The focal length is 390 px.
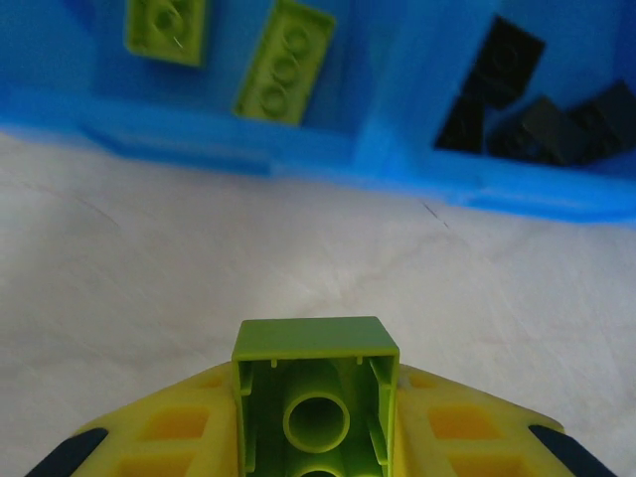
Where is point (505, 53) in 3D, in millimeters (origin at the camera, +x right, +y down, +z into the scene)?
(95, -92, 190)

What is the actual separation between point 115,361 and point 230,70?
157mm

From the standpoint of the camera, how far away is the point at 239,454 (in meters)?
0.061

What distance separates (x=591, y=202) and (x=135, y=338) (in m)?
0.215

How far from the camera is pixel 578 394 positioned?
214 millimetres

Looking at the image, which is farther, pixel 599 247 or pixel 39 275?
pixel 599 247

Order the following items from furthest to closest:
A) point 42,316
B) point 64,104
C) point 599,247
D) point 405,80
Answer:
point 599,247 → point 42,316 → point 64,104 → point 405,80

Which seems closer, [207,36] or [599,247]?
[207,36]

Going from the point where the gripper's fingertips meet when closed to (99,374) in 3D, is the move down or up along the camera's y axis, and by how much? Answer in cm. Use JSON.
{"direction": "down", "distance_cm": 3.1}

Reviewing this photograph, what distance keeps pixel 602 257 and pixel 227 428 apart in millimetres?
237

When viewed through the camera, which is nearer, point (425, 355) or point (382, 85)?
point (382, 85)

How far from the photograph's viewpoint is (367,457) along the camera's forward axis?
0.084 m

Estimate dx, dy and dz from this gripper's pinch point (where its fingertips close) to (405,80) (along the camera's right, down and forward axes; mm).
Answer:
(27, -82, 22)

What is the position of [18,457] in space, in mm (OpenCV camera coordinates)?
(-141, 104, 185)

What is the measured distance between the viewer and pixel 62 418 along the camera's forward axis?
0.188 meters

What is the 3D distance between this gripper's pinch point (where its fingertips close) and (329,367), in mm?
10

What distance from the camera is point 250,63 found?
0.186 m

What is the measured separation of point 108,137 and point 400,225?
0.465ft

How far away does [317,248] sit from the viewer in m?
0.203

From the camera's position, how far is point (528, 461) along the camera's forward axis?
0.054 metres

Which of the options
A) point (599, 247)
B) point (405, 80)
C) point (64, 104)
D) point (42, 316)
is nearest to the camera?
point (405, 80)

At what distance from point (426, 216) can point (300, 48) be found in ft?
0.351

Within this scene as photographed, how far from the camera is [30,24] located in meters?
0.138

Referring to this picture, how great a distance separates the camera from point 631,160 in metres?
0.193

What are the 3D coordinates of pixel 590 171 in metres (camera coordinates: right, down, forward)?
(0.142, -0.035, 0.198)

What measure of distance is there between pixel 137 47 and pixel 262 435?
17.3 centimetres

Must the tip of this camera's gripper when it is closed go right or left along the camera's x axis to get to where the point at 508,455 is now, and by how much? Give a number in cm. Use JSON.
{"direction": "right", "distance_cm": 2.8}
